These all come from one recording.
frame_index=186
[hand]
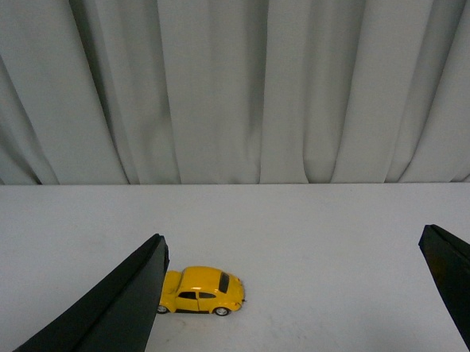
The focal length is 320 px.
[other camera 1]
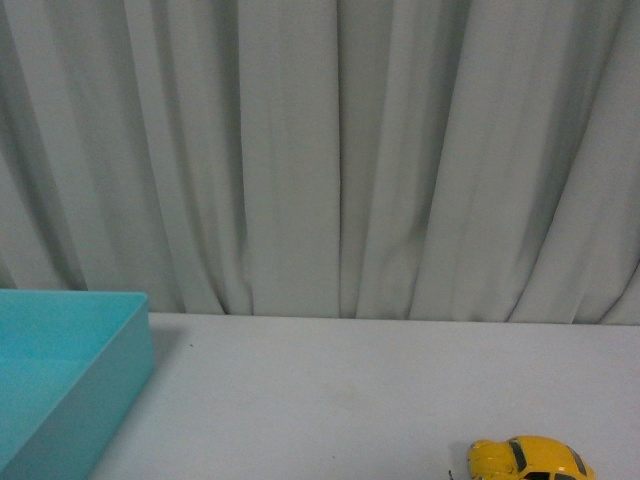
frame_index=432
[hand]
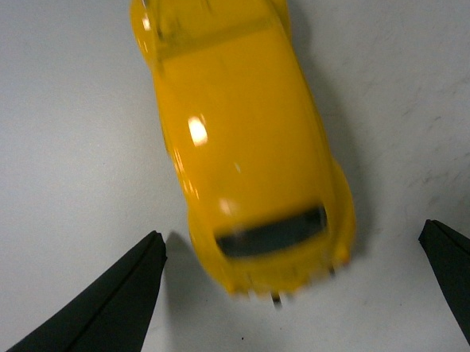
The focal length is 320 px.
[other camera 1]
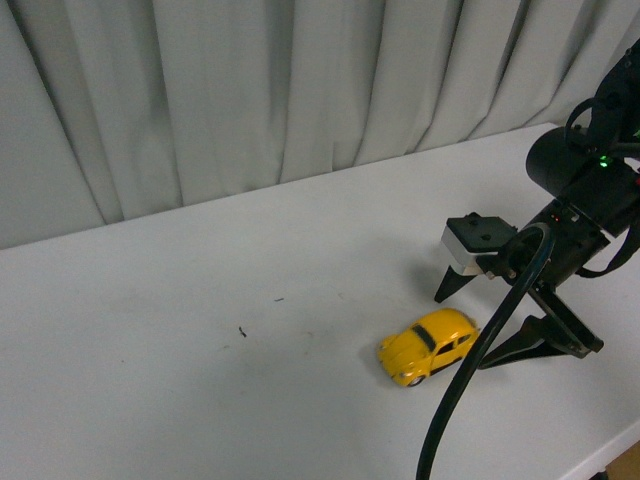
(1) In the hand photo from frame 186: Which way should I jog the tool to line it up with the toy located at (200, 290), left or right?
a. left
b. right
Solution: a
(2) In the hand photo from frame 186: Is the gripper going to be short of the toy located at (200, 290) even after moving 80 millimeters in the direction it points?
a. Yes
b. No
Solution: a
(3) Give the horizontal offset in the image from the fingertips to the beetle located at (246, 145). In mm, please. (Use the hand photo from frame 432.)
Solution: Left 10 millimeters
